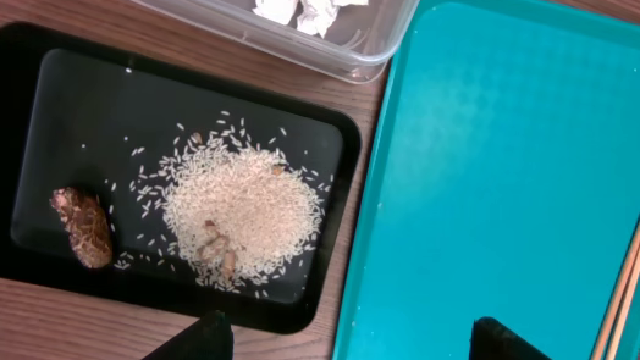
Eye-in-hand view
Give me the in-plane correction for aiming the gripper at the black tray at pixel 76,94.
Left by 0.221m and up by 0.005m
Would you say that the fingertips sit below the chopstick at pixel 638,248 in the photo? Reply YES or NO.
YES
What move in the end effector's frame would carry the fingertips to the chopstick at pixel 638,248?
Right by 0.285m, down by 0.151m and forward by 0.259m
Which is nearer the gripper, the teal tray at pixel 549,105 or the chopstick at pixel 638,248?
The teal tray
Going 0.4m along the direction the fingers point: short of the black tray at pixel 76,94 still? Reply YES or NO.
NO
